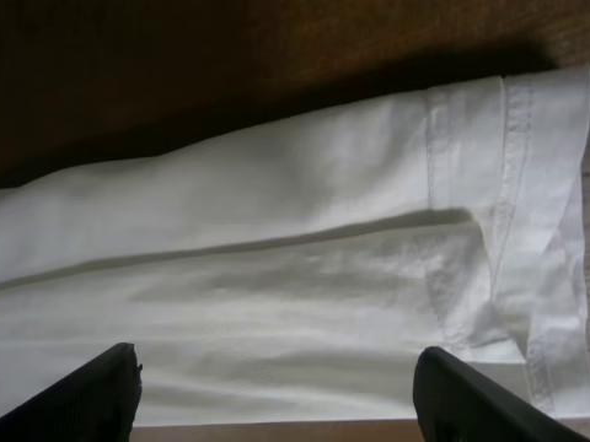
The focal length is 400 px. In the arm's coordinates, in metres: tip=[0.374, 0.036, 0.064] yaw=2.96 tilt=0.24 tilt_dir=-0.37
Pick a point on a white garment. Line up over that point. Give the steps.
White garment: pixel (352, 235)
Going straight down, the gripper lands at: (315, 256)
Gap right in the image ≈ 0.013 m
Gap up in the image ≈ 0.009 m
Image right, in the arm's axes = (cos(yaw), sin(yaw)) = (cos(2.96), sin(2.96)) = (-0.984, 0.181)
Image up, in the arm's axes = (-sin(yaw), cos(yaw)) = (-0.181, -0.984)
Move = gap right × image right + gap up × image up = 0.013 × (-0.984, 0.181) + 0.009 × (-0.181, -0.984) = (-0.014, -0.007) m
Target = tip + move = (0.374, 0.036) + (-0.014, -0.007) = (0.360, 0.029) m
Distance to move = √((-0.014)² + (-0.007)²) = 0.016 m
Lined up to begin with (within 0.02 m)? 0.016 < 0.02, so yes
